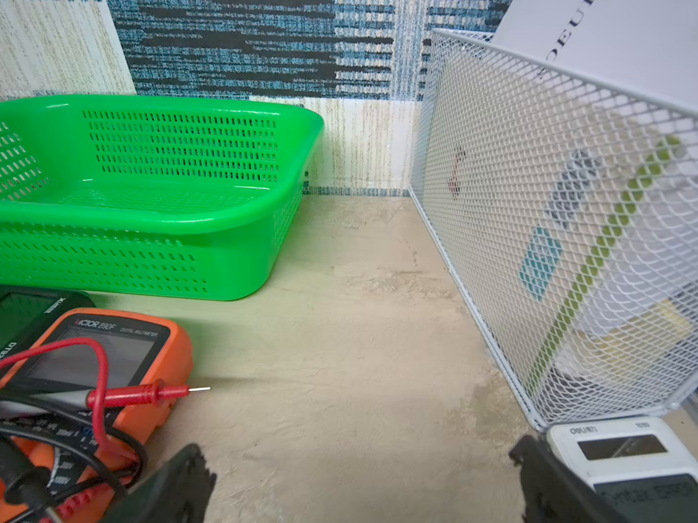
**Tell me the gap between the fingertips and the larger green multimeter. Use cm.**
28.5

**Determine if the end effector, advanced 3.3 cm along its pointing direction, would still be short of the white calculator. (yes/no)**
Yes

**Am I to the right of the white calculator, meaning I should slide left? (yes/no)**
No

